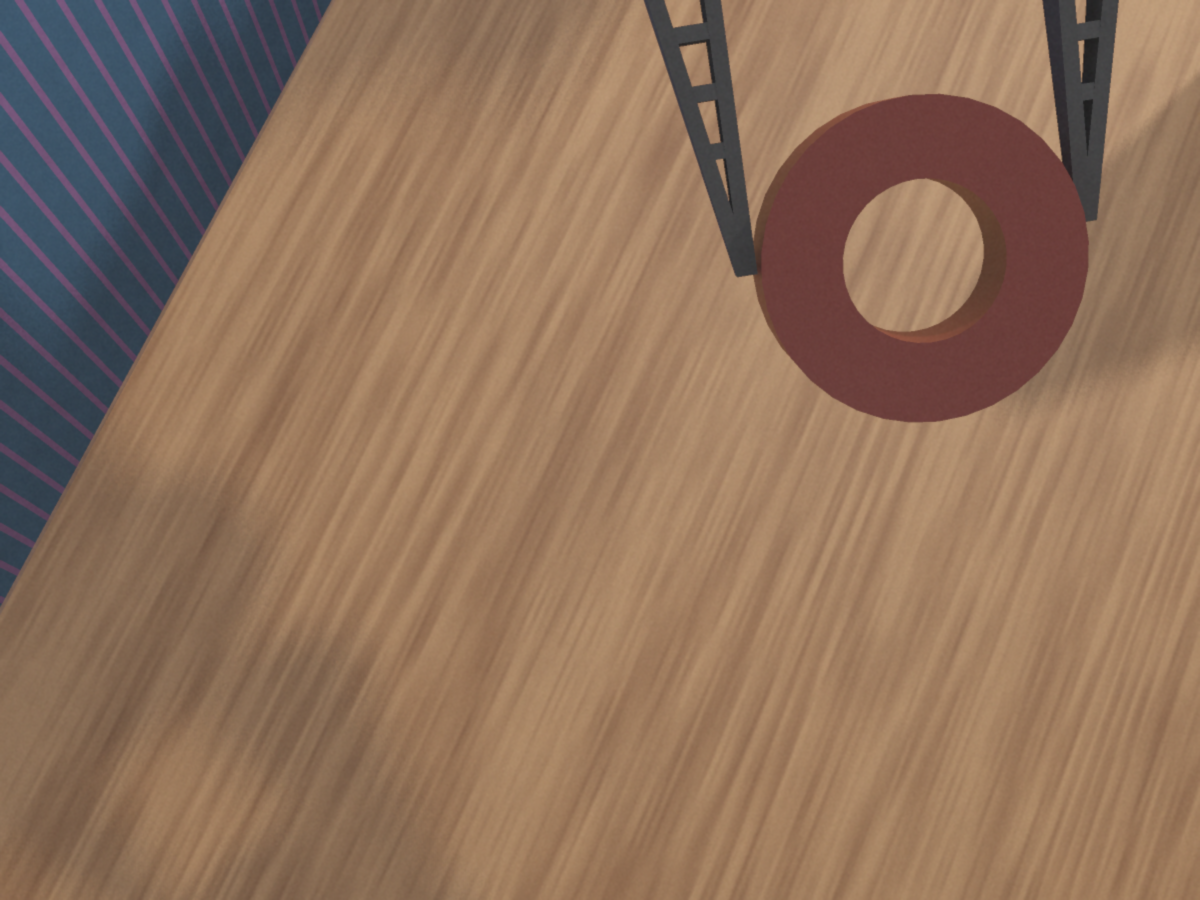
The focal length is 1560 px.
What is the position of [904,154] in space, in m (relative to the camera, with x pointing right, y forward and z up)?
(0.059, 0.301, 0.057)

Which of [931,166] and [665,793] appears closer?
[931,166]

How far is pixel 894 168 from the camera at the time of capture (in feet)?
0.99

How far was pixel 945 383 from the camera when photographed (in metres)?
0.31

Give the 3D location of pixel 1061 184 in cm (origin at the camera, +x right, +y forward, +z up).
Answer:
(8.9, 30.2, 5.1)

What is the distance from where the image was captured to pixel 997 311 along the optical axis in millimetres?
307

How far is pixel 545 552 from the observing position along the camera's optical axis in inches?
18.84

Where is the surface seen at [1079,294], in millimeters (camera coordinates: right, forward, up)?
(94, 306, 31)

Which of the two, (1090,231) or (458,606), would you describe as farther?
(1090,231)

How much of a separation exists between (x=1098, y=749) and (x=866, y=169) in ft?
0.78

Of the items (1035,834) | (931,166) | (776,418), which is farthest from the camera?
(776,418)

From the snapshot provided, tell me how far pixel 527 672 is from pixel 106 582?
5.17 inches

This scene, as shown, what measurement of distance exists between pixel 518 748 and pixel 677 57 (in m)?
0.23

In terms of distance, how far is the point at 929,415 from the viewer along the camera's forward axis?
311mm

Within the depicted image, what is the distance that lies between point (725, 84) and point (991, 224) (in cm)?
6.0

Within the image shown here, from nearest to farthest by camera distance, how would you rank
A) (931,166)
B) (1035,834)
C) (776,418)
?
(931,166) → (1035,834) → (776,418)

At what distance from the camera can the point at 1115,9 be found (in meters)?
0.30

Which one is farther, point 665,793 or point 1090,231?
point 1090,231

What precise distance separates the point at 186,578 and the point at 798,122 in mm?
245

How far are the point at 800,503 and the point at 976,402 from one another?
0.573 feet

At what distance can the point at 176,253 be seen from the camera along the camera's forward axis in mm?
1327

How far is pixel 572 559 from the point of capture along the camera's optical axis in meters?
0.48

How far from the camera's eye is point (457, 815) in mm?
458
